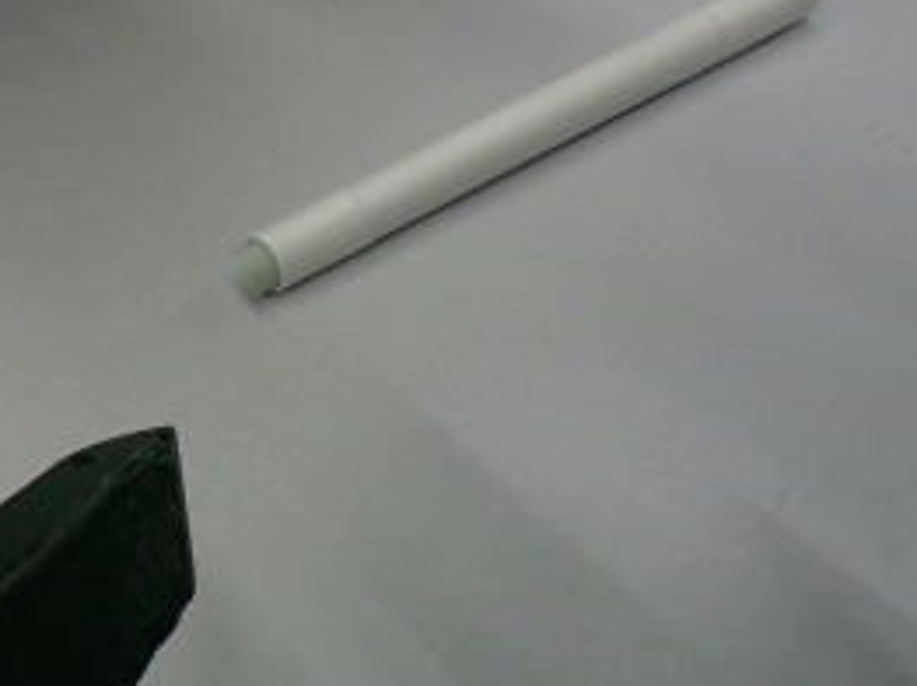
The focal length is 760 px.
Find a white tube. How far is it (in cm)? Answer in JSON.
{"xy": [355, 215], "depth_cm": 15.5}
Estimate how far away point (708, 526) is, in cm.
12.4
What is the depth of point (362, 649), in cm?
12.1
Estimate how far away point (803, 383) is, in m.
0.135
